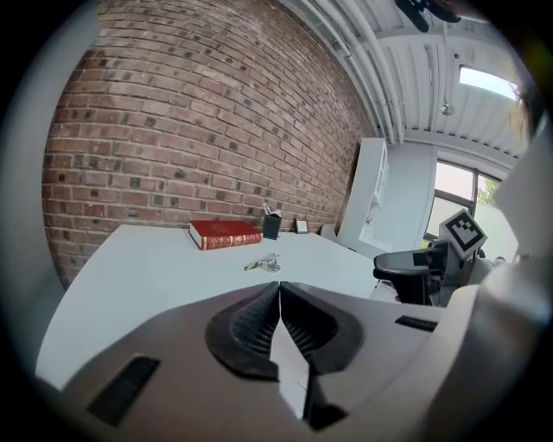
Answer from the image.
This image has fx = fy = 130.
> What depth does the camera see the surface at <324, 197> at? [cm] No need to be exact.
110
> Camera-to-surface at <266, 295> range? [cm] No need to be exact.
9
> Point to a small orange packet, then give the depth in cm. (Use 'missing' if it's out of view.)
missing
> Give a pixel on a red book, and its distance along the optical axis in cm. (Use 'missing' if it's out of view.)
<225, 234>, 45 centimetres
